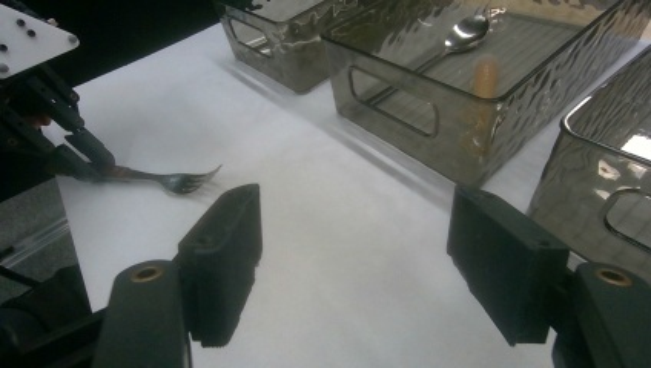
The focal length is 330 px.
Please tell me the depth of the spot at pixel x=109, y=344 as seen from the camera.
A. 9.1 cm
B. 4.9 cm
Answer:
B
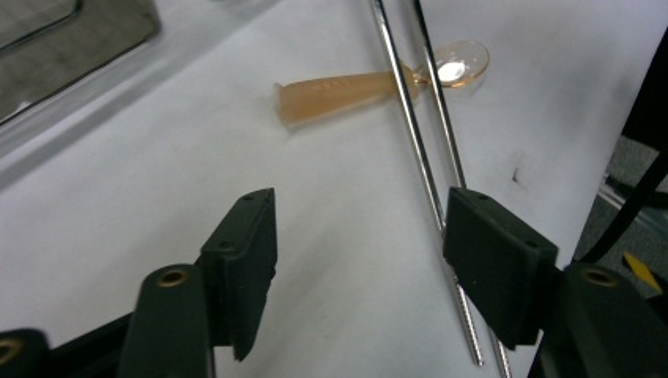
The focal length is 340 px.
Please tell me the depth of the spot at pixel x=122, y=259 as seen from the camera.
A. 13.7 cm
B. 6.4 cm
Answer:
A
